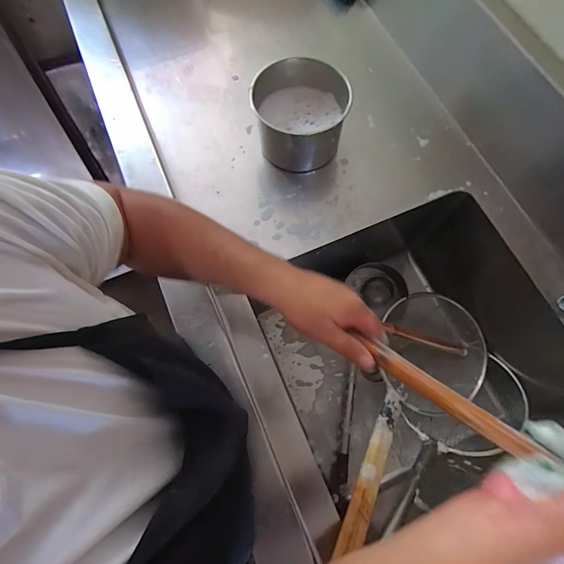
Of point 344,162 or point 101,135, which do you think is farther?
point 101,135

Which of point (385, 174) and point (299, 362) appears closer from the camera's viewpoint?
point (385, 174)

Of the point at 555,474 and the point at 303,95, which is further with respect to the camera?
the point at 303,95

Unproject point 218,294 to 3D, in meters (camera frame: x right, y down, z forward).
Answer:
(-0.115, 0.022, 0.603)

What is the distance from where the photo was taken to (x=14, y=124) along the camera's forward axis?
1.098m

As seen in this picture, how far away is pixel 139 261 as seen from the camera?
0.400 metres

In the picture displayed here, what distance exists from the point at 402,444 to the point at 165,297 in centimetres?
62.5

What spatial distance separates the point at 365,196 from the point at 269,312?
37.1cm

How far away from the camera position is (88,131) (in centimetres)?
119.5

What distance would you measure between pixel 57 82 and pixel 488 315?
4.909ft

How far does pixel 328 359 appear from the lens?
825mm

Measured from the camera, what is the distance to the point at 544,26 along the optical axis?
50.4 cm

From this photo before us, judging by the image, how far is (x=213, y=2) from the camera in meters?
1.073

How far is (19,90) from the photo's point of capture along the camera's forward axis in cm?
103.3

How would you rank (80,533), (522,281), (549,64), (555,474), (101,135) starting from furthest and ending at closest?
1. (101,135)
2. (522,281)
3. (549,64)
4. (555,474)
5. (80,533)

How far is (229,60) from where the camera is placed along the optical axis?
755 mm

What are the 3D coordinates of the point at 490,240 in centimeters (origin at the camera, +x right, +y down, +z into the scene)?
(47.9, -9.4, 76.3)

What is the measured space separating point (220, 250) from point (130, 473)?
0.226 metres

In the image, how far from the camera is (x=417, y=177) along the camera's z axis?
644 millimetres

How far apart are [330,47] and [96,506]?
110.8 cm

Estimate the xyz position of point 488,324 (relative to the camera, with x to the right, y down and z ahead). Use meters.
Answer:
(0.503, 0.103, 0.809)

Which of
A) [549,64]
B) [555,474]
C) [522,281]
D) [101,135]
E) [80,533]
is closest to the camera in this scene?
[80,533]

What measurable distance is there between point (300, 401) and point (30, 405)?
67.7cm
